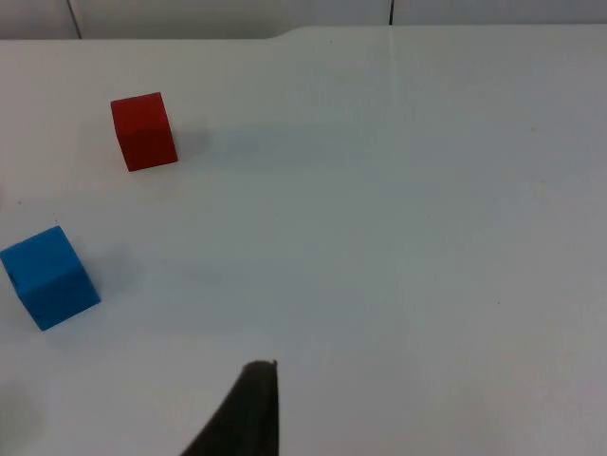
To move the red cube at (143, 131) farther from the frame's centre, would a right or left pan of the camera help? right
Would turning the camera right swing it toward or away from the red cube at (143, 131)? away from
To blur out the blue cube at (50, 277) for privacy, which half of the image can stay sharp, right or left? right
Is it false that the blue cube at (50, 277) sits right of the photo's centre? yes
